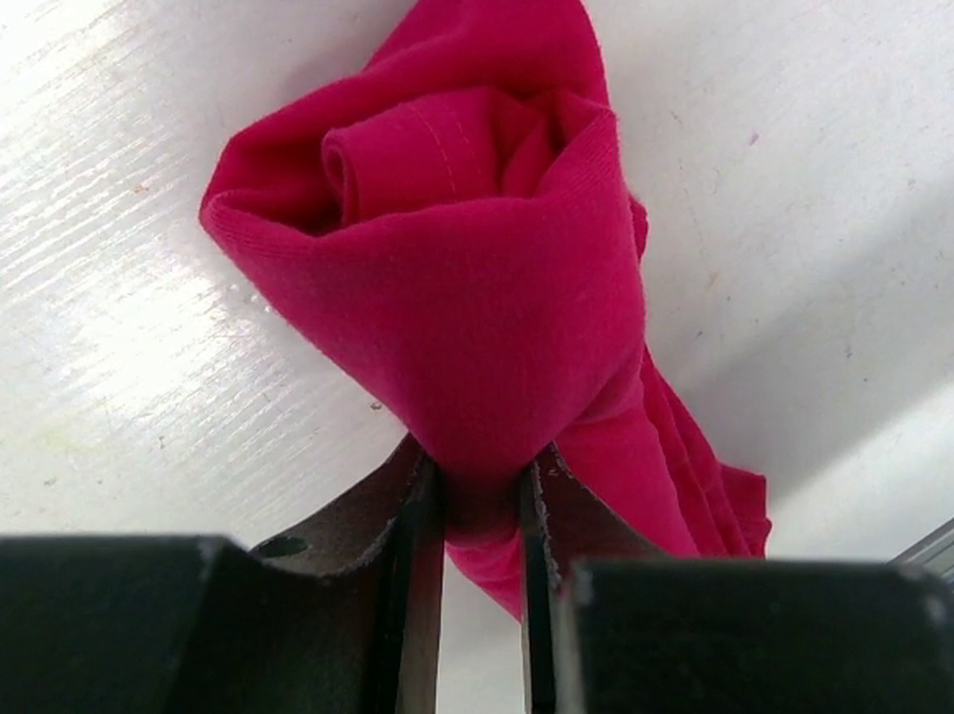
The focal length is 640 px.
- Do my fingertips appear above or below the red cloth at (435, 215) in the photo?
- The fingertips appear below the red cloth at (435, 215) in the photo.
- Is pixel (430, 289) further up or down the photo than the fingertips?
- Pixel (430, 289) is further up in the photo.
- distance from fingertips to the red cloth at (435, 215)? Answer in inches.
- The distance from the fingertips to the red cloth at (435, 215) is 2.6 in.
